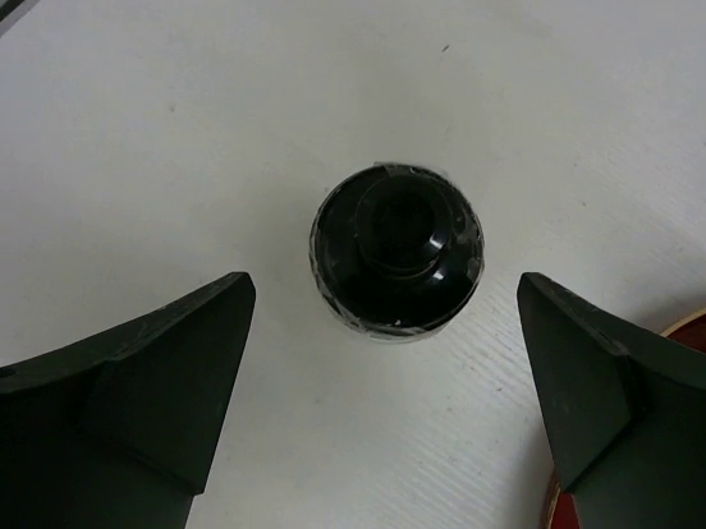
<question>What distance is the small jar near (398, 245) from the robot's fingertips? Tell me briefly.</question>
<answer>The small jar near (398, 245) is located 2.2 cm from the end effector's fingertips.</answer>
